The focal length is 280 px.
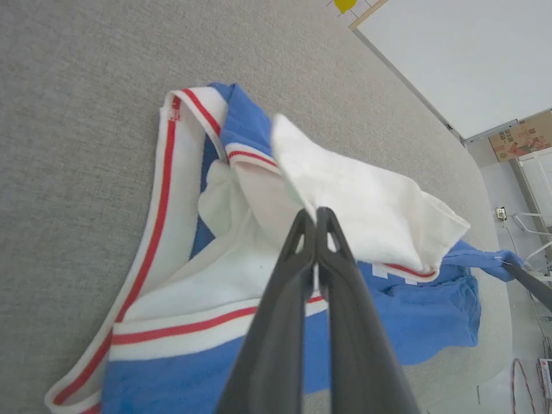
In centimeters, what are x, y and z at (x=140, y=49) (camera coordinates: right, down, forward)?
(-8.3, -9.7, 17.4)

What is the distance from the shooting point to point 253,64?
0.747 ft

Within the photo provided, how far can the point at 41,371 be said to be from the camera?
0.13 metres

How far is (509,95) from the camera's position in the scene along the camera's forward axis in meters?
1.24

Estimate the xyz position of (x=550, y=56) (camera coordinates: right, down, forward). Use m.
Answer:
(1.164, -0.643, 1.008)

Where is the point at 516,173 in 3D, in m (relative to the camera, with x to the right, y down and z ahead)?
(2.399, -0.333, 2.512)

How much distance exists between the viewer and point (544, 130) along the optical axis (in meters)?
1.91

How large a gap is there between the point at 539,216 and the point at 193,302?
326.8cm

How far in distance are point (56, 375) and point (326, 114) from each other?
26.7 centimetres

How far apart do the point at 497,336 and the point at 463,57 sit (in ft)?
3.78

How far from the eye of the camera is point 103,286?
0.15 m

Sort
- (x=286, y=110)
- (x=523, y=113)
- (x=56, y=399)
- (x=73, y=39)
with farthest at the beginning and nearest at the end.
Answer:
(x=523, y=113), (x=286, y=110), (x=73, y=39), (x=56, y=399)

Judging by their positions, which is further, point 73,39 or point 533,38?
point 533,38

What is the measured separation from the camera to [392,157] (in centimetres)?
34.3

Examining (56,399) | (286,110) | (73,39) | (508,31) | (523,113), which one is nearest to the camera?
(56,399)

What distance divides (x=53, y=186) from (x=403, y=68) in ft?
4.60

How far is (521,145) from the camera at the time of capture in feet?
6.80

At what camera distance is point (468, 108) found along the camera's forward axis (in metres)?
1.36

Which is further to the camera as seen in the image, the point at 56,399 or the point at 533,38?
the point at 533,38

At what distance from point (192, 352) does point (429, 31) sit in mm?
1327

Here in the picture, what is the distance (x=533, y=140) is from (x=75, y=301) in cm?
292.3

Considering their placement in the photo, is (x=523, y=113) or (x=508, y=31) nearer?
(x=508, y=31)

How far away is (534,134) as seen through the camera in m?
1.97
